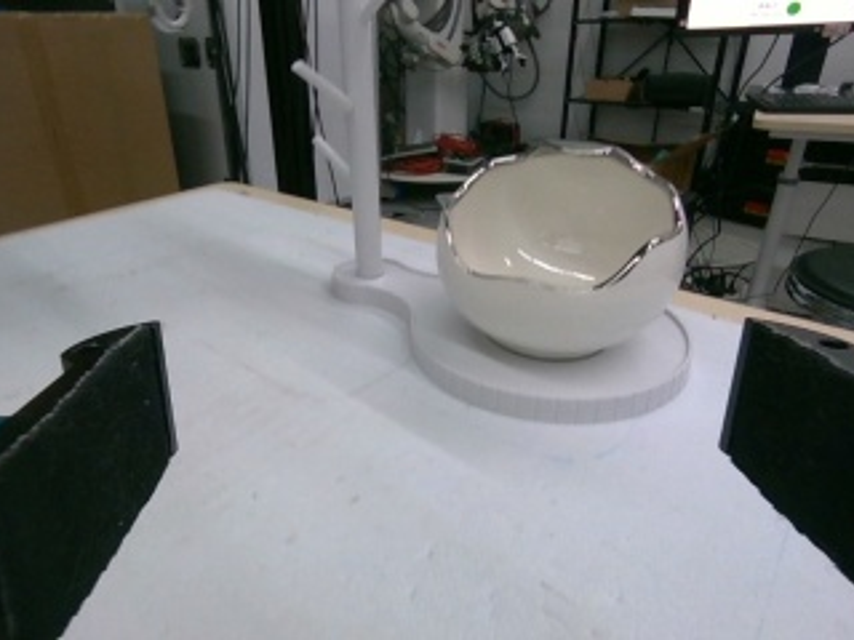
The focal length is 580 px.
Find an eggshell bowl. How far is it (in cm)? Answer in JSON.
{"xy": [561, 222], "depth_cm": 36.0}
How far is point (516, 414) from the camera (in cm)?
29.9
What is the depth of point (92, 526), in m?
0.068
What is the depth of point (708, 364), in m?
0.339
